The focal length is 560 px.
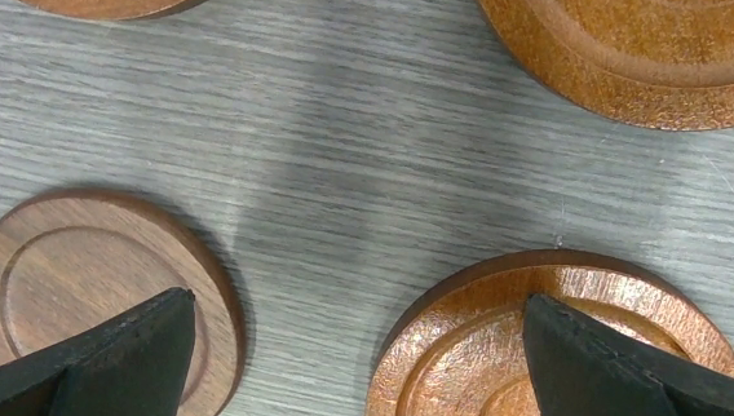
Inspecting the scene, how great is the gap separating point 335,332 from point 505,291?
54 mm

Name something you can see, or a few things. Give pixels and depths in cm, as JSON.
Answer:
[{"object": "grey bench", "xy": [362, 141], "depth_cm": 15.2}]

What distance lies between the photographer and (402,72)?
146 millimetres

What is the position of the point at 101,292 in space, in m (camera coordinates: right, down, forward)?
(-0.082, 0.026, 0.170)

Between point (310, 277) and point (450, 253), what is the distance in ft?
0.137

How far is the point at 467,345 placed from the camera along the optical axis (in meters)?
0.157

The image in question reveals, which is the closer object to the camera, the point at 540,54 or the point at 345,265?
the point at 540,54

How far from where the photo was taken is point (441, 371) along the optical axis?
16.1cm

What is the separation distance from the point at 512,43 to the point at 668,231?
6.8cm

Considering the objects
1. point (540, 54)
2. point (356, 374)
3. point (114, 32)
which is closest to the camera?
point (540, 54)

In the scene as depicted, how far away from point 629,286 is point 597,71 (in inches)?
2.25

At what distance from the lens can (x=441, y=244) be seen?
0.519 ft

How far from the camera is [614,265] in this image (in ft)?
0.490

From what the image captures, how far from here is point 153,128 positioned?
0.520 feet

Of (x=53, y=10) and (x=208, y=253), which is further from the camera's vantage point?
(x=208, y=253)

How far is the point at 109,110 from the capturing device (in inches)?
6.23

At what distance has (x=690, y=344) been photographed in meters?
0.148

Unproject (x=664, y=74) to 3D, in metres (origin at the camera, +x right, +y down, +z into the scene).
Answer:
(0.068, -0.030, 0.128)
